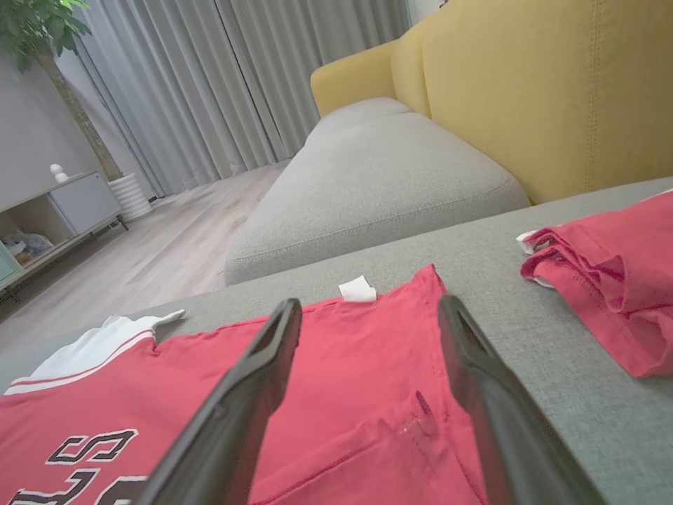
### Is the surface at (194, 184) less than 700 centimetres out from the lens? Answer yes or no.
Yes

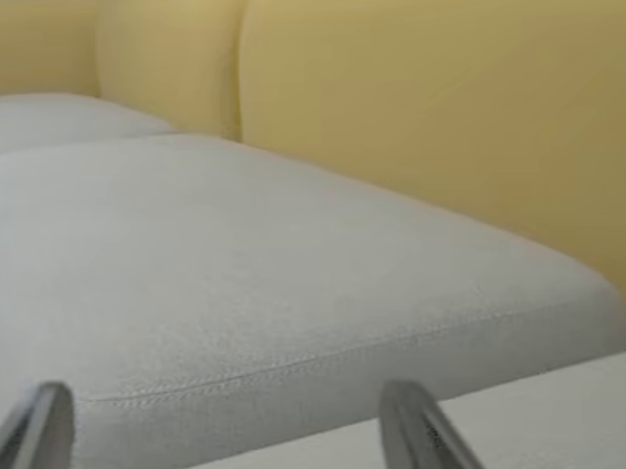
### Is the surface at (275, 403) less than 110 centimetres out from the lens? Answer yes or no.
Yes

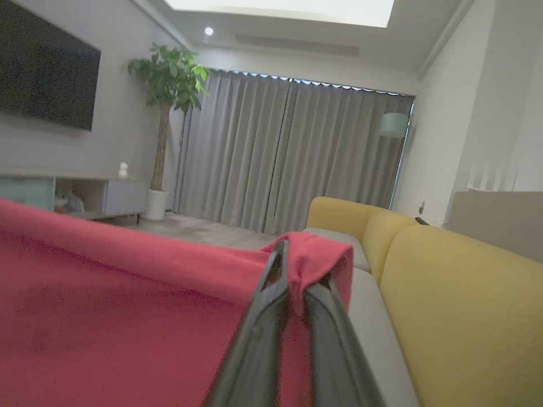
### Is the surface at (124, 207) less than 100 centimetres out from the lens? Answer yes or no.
No

